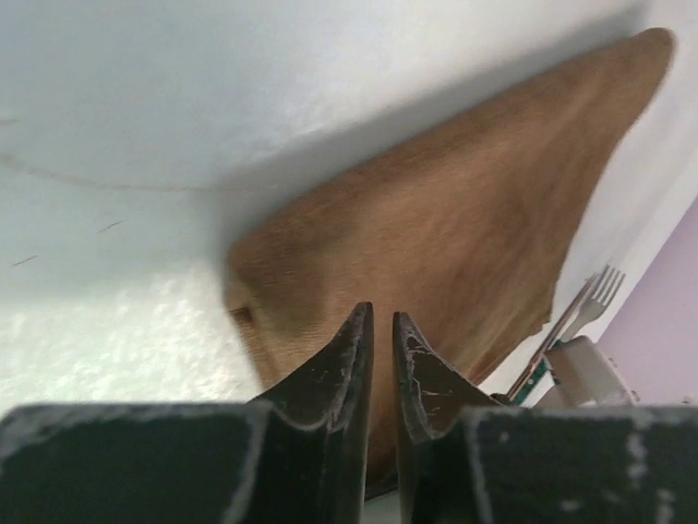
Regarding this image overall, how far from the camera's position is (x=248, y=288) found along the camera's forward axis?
13.9 centimetres

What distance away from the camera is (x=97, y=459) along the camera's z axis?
1.29 inches

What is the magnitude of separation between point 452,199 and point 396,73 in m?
0.056

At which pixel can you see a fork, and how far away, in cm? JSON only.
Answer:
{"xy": [590, 311], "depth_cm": 51.1}

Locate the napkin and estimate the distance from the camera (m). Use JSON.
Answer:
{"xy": [446, 217], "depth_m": 0.183}

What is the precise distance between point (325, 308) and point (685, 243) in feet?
2.655

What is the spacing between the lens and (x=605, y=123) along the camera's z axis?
22.4 centimetres

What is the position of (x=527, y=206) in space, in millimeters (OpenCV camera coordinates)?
(90, -28, 228)

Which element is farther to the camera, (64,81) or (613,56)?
(613,56)

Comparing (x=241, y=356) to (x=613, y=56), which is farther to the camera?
(x=613, y=56)

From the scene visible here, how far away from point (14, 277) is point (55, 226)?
0.044 ft

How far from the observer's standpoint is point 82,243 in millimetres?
105

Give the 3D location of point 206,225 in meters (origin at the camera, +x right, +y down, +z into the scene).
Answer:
(-0.036, -0.009, 0.124)

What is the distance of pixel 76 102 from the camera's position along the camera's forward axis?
0.090m

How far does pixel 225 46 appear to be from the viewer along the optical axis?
102mm

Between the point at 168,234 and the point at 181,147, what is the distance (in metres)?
0.022

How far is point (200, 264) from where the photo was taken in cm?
12.9

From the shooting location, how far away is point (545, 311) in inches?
13.94

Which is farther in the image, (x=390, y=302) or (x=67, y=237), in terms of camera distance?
(x=390, y=302)
